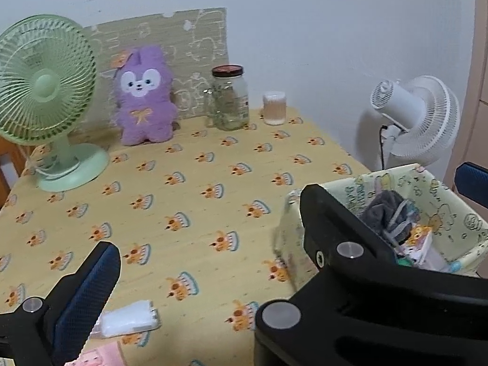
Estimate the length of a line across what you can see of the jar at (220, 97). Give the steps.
Actual size ≈ 9.6 cm
Edge pixels: (205, 99), (247, 96)
Apparent size = √((247 - 205)² + (99 - 96)²) = 42 px
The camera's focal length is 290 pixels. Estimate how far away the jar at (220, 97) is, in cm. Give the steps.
Distance from the camera = focal length × actual size / apparent size = 290 × 9.6 / 42 = 66.3 cm
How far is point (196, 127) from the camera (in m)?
0.697
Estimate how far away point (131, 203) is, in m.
0.453
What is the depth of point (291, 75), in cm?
76.1
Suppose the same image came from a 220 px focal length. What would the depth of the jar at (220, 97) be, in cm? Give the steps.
Distance from the camera = focal length × actual size / apparent size = 220 × 9.6 / 42 = 50.3 cm
